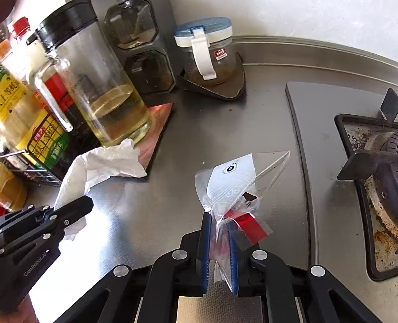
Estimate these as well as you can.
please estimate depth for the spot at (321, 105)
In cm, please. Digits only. 20.1
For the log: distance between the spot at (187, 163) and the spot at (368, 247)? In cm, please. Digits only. 19.8
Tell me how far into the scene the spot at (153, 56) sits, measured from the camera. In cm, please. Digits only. 25.1
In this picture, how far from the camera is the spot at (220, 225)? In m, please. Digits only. 0.102
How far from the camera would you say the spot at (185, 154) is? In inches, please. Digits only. 8.4
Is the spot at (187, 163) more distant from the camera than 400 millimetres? no
